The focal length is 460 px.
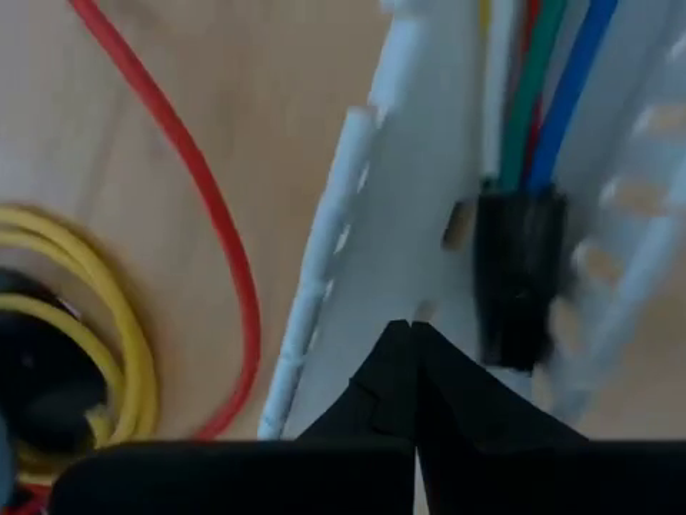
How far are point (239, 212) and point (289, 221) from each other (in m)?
0.014

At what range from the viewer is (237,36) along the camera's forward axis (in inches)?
4.54

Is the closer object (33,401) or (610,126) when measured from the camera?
(610,126)

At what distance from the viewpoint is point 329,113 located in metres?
0.116

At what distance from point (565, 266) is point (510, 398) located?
0.058 meters

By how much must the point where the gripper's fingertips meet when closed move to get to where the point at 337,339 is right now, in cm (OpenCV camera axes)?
(-1.9, 0.3, 2.2)

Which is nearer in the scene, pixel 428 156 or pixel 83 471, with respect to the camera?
pixel 83 471

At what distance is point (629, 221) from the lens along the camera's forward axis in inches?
4.15

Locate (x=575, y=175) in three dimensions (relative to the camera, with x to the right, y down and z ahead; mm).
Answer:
(55, -20, 107)

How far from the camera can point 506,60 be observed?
4.03 inches

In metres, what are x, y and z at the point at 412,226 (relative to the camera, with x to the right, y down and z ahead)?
(0.018, -0.008, 0.118)

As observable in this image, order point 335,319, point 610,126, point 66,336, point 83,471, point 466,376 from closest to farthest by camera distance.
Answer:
point 83,471 → point 466,376 → point 610,126 → point 335,319 → point 66,336

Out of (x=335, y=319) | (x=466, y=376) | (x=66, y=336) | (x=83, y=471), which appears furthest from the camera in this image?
(x=66, y=336)

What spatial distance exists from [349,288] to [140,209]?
6.4 cm

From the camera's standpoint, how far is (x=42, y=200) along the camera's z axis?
0.142 meters

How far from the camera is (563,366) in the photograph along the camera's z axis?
0.386 feet

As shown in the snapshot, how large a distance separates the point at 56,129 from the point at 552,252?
0.450 ft

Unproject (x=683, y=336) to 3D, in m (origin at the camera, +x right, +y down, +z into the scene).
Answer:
(0.086, 0.020, 0.110)

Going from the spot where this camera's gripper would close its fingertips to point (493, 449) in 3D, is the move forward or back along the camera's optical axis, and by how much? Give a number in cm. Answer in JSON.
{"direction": "back", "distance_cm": 5.4}

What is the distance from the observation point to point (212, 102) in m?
0.121

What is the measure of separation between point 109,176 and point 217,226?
3.5cm

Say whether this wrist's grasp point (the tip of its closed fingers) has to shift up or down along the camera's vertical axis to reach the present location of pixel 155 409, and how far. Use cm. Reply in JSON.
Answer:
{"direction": "down", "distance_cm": 2.9}

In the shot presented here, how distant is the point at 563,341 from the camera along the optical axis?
116 mm

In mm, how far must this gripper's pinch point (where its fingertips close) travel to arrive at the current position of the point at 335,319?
28

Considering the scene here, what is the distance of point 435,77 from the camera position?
10.5 centimetres

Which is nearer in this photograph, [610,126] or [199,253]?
[610,126]

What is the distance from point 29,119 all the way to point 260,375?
0.321 ft
